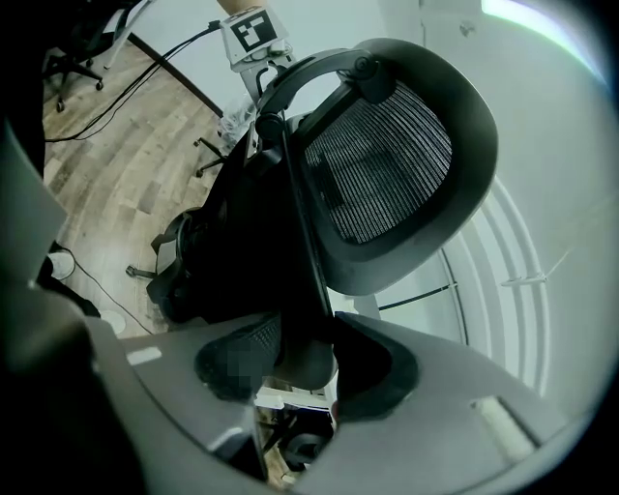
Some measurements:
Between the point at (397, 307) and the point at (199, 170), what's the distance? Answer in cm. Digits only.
220.6

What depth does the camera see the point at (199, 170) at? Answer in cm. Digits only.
105.8

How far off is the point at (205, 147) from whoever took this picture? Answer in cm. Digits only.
117.5

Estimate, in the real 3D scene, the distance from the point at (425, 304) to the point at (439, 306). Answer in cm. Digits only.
14.5

